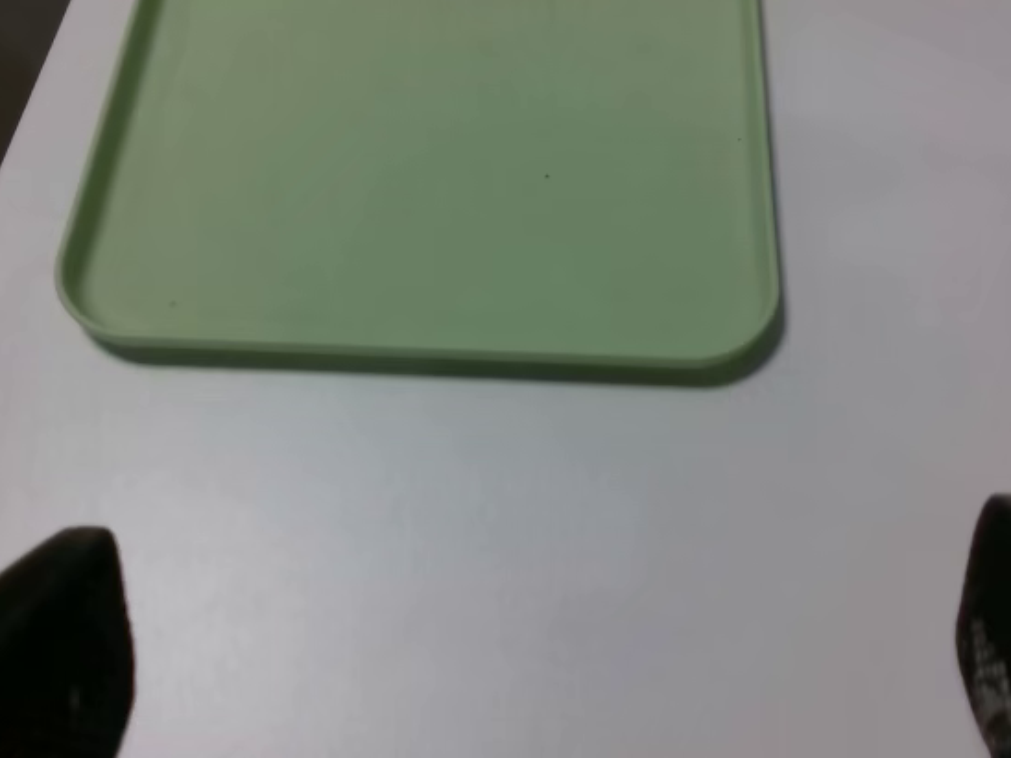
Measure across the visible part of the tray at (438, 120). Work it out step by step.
True size ≈ 26.0 cm
Edges: (100, 127), (766, 127)
Size in pixels = 766 − 100 = 666 px
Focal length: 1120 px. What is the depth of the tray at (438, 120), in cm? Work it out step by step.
Distance = focal length × true size / size in pixels = 1120 × 26.0 / 666 = 43.7 cm
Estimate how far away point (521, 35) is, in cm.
47.1
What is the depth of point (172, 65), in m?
0.46
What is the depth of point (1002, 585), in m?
0.10
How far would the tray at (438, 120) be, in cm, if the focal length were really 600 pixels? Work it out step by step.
Distance = focal length × true size / size in pixels = 600 × 26.0 / 666 = 23.4 cm
